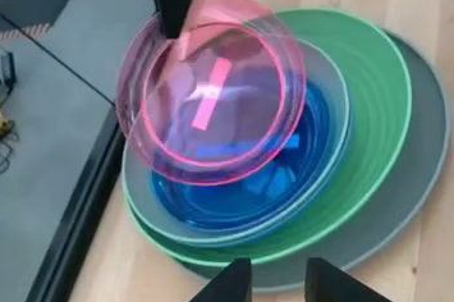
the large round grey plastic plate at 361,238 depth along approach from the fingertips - 15.7 cm
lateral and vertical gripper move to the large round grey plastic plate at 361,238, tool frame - 6.9 cm to the right; 5.6 cm down
